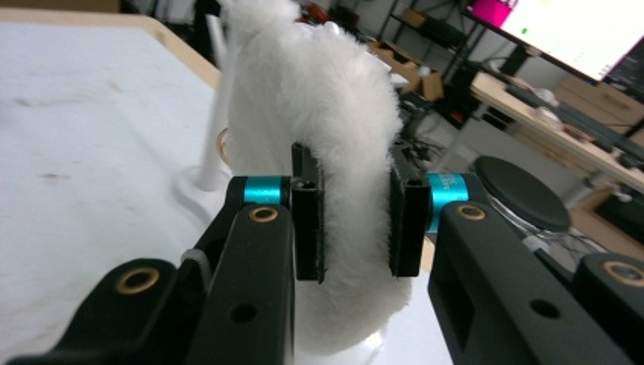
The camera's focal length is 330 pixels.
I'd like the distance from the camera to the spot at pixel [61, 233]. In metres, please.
0.263

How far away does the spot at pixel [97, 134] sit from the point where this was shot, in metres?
0.355

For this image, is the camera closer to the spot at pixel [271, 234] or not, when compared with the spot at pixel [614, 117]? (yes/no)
Yes.

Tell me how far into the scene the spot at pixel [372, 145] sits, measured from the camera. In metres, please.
0.100

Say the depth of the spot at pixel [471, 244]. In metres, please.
0.064

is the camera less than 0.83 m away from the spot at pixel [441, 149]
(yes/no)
No.

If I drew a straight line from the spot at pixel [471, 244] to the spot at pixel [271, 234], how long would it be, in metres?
0.039

